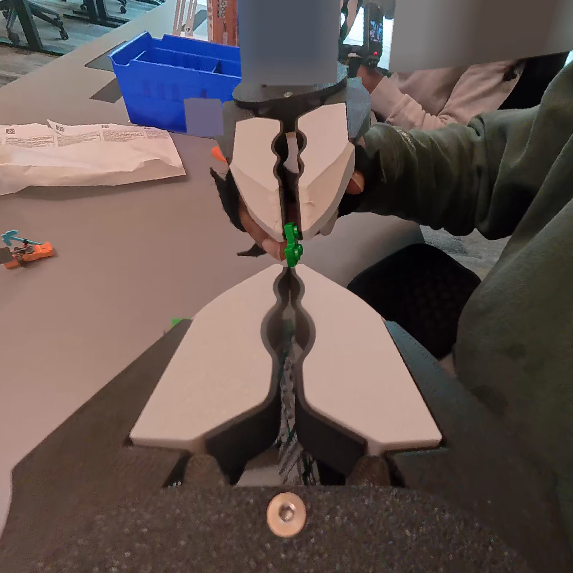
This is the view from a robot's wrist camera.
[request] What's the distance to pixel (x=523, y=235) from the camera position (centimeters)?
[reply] 29.7
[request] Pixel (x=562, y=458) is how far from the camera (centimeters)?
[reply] 19.8
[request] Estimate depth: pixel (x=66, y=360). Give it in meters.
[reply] 0.285
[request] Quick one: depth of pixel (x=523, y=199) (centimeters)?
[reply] 32.9
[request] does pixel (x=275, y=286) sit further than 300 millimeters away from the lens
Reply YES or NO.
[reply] NO
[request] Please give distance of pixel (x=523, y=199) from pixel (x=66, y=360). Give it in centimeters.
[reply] 46.3
